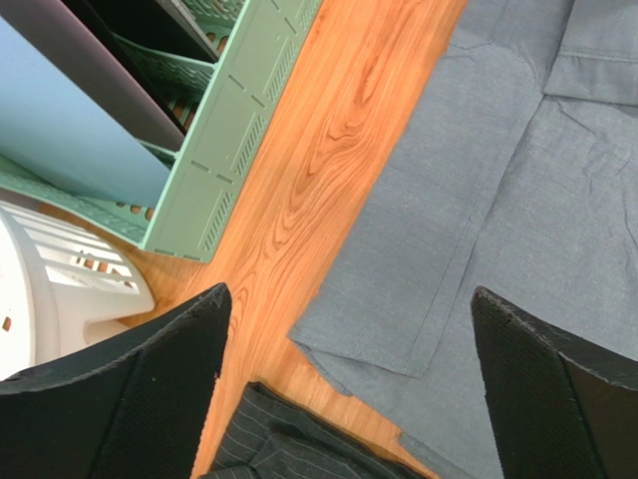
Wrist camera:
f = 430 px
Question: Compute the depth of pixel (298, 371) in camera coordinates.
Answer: 38.2 centimetres

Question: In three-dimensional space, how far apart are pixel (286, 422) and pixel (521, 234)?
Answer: 24.5 centimetres

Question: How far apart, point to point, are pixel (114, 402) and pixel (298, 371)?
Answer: 31.6 centimetres

